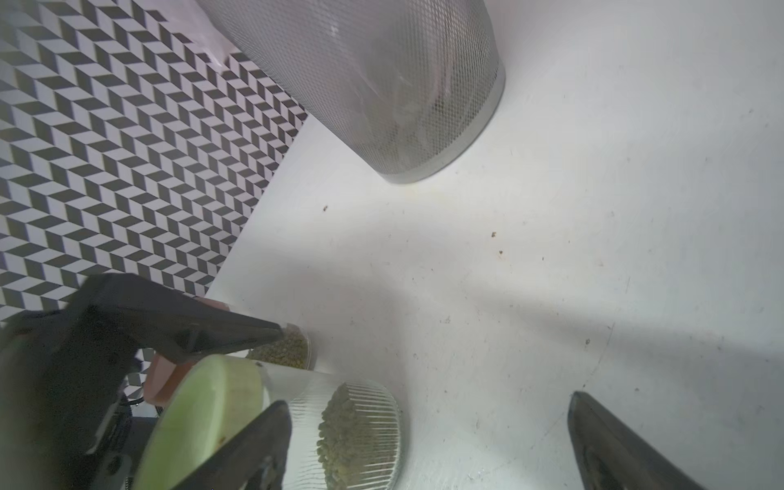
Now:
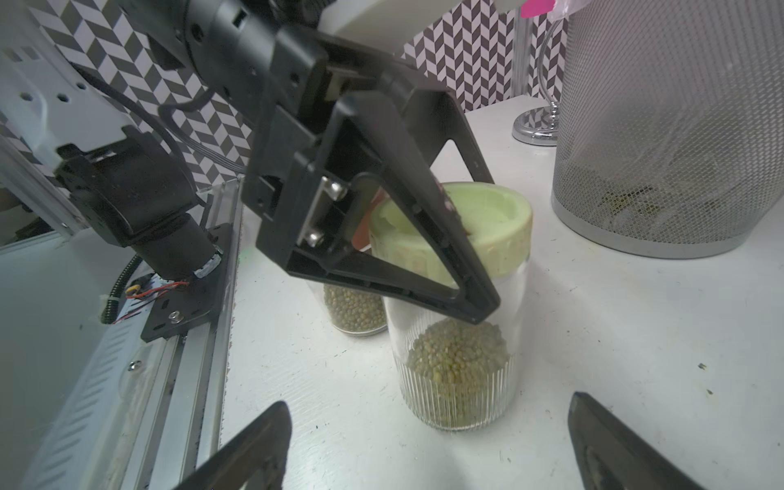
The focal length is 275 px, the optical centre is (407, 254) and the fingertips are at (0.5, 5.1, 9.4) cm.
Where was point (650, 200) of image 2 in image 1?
[404, 134]
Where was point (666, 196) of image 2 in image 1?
[408, 123]
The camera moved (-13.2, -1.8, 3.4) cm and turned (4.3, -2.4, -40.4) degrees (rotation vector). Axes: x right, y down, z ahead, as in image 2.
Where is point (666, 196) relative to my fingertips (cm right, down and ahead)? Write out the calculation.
Same point in image 1: (408, 123)
Lens distortion: small
With the camera's turn undone = (408, 123) rotated by (-4.3, 2.4, 40.4) degrees = (494, 180)
Disparity in x = 494 - 666 = -172 px
Pixels from centre = 494 - 407 = 87 px
Depth = (focal length * move right - pixels from centre * move ahead) / disparity = (275 * (-13.2) - 87 * 3.4) / (-172) = (-3630 - 295.8) / (-172) = -3925.8 / (-172) = 22.8 cm
Right of the camera: about 21.5 cm
Down from the camera: about -4.6 cm
Offset = (right, down, depth) - fingertips = (21.5, -4.6, 22.8) - (0.5, 5.1, 9.4) = (21.0, -9.7, 13.4) cm
If I closed now, would that point be between the fingertips? no
